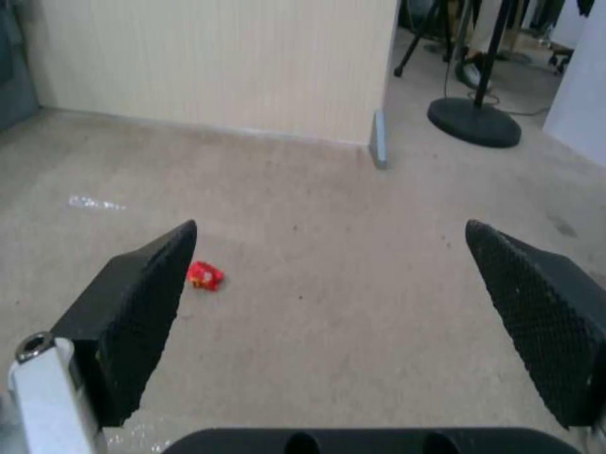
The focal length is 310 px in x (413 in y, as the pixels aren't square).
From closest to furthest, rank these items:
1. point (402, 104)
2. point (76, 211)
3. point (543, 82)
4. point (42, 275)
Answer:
point (42, 275), point (76, 211), point (402, 104), point (543, 82)

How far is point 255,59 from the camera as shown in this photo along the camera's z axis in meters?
1.036

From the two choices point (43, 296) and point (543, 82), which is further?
point (543, 82)

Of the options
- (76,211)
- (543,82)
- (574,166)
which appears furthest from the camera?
(543,82)

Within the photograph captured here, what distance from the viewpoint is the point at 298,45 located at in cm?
100.7

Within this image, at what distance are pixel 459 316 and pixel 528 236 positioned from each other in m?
0.376

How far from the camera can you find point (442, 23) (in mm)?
2566

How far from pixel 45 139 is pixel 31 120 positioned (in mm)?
161

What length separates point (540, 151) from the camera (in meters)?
1.256

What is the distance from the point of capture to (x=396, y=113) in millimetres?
1411

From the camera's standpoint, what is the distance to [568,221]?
2.913 ft

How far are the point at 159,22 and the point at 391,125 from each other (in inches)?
35.83

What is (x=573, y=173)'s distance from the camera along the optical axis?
1145 mm

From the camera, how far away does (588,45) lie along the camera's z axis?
4.110 ft

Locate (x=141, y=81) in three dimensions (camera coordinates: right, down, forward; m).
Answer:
(-0.583, -0.387, 1.100)

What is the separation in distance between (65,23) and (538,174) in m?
1.684

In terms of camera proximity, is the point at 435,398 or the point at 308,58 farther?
the point at 308,58

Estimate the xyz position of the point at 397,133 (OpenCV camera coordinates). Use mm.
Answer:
(373, -278, 1238)

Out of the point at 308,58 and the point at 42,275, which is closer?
the point at 42,275

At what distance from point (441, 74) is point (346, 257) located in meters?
1.757

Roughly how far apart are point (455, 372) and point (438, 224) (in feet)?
1.217

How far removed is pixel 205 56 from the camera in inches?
41.06

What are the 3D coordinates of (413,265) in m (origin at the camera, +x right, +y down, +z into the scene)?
(0.248, 0.067, 0.698)
